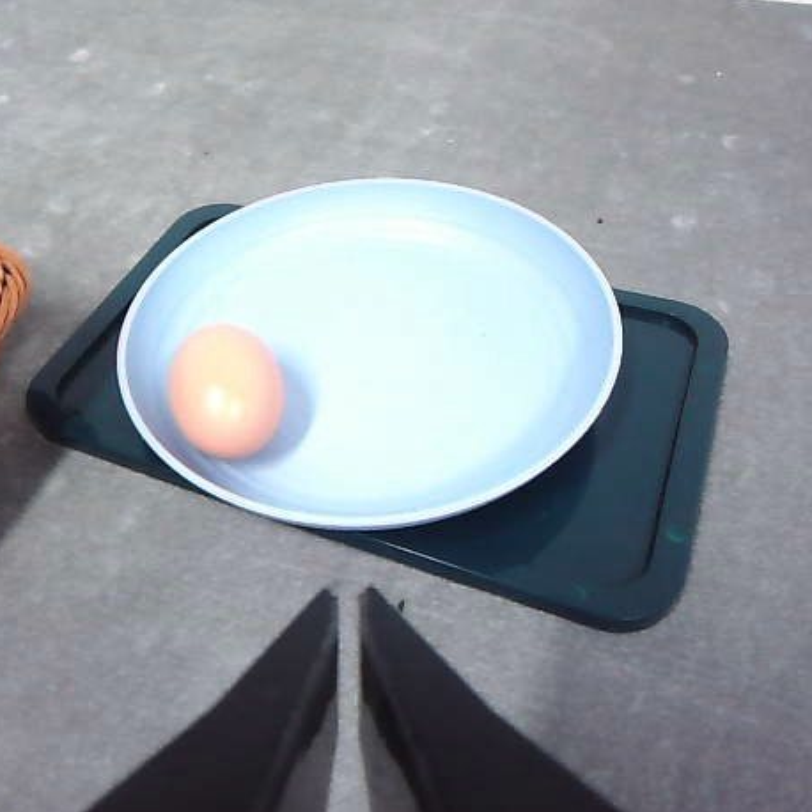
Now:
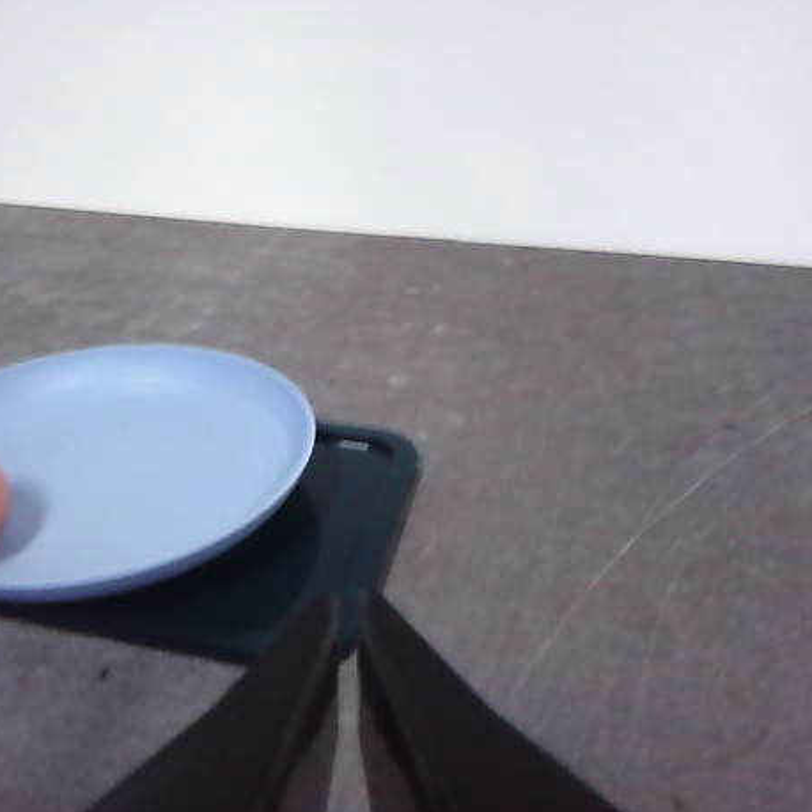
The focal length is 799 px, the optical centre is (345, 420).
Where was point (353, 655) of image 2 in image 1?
on the gripper
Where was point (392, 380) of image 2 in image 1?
[676, 220]
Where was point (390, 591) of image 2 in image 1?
[707, 528]
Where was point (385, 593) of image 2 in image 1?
[701, 530]
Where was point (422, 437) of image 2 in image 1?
[724, 309]
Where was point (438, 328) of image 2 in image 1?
[727, 140]
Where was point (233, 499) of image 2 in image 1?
[516, 398]
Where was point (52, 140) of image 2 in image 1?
out of view
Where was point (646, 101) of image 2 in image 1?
out of view
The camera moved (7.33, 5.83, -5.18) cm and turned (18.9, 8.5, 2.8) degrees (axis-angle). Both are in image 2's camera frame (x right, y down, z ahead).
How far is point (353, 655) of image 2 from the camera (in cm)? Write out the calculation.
Same point in image 1: it moves with the camera, so can't triangulate
Depth by eye ~ 10.9 cm
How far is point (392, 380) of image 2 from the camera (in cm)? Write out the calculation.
Same point in image 1: (676, 220)
Lens distortion: small
With the camera's turn undone = (676, 220) rotated by (-18.9, -8.5, -2.8) degrees = (533, 479)
Shift in x = 533 - 392 = 141 px
Pixels from centre = 533 - 345 = 188 px
Depth = (focal length * move right - pixels from centre * move ahead) / shift = (799 * 7.33 - 188 * (-5.18)) / 141 = (5856.67 - (-973.84)) / 141 = 6830.51 / 141 = 48.4 cm
